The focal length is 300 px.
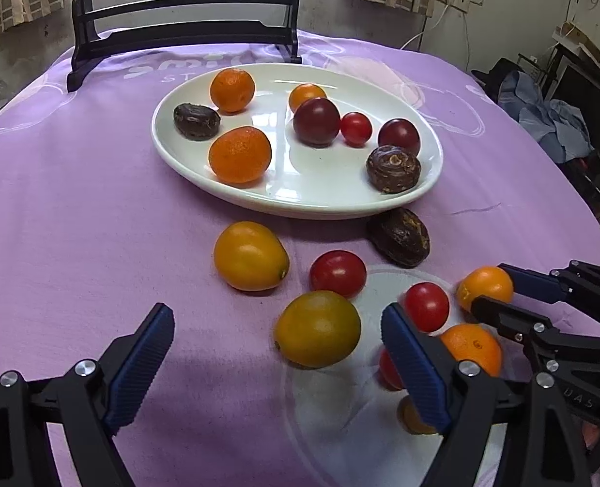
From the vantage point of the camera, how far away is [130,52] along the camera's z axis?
0.370 meters

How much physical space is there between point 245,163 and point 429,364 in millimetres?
158

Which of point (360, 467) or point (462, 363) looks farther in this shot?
point (360, 467)

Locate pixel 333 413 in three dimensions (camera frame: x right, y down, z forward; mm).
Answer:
(18, 85, 132)

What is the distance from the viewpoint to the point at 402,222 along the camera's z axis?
0.611ft

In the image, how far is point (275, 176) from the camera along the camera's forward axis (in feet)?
0.715

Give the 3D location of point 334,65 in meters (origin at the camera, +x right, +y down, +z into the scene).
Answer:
(0.058, -0.276, 0.403)

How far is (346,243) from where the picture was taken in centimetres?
19.9

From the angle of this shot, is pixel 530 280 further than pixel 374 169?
No

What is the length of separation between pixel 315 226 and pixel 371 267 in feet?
0.153

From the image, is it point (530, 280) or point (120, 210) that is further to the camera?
point (120, 210)

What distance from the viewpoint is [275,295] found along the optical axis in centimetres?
16.8

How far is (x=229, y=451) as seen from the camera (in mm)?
112

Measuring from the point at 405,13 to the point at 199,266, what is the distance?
3.960 ft

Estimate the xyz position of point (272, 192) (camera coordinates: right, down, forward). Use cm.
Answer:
(-1.9, -3.6, 20.5)

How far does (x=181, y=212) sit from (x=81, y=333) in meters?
0.105

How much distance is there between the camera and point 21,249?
143 mm

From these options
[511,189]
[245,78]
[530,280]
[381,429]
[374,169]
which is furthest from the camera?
[511,189]

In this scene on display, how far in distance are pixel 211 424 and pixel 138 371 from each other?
6.4 cm

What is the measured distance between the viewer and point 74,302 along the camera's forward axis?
137 mm

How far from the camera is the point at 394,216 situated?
0.189m

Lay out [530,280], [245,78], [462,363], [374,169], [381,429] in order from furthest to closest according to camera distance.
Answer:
[245,78] > [374,169] > [530,280] > [381,429] > [462,363]

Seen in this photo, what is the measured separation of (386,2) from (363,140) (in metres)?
0.789
